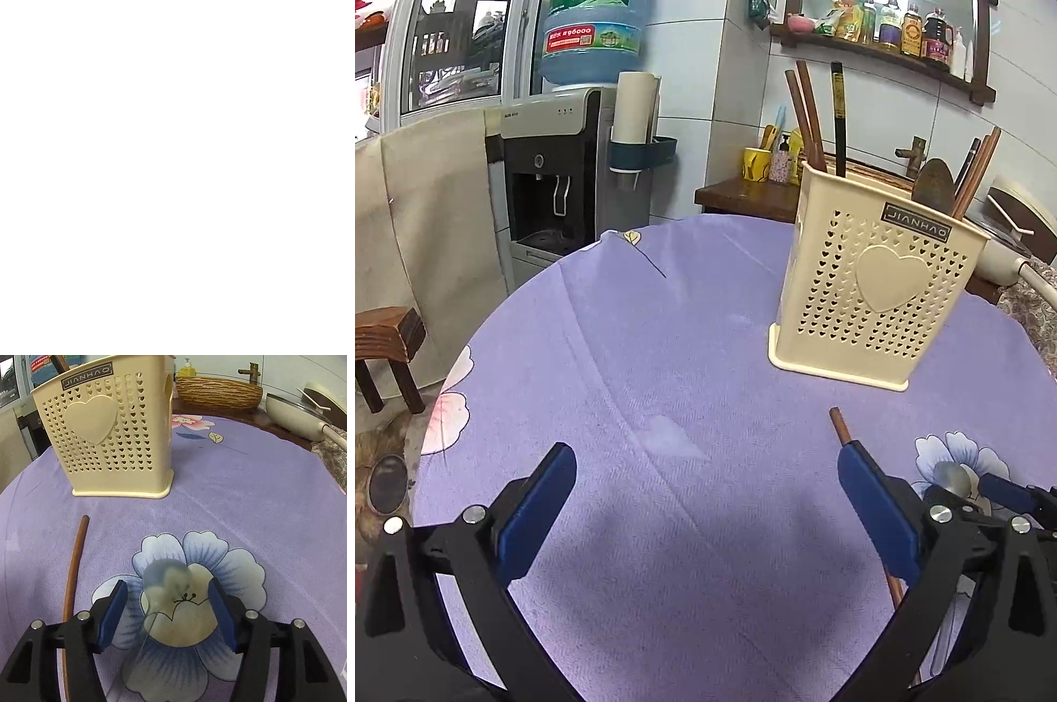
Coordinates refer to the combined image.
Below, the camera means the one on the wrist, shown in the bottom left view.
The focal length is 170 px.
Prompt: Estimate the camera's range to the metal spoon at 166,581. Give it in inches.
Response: 5.0

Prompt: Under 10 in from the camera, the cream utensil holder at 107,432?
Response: Yes.

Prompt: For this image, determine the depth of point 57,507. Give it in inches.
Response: 7.4

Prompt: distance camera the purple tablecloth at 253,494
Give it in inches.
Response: 7.6

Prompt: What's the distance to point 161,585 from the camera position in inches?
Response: 4.9

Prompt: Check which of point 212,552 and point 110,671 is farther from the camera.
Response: point 212,552

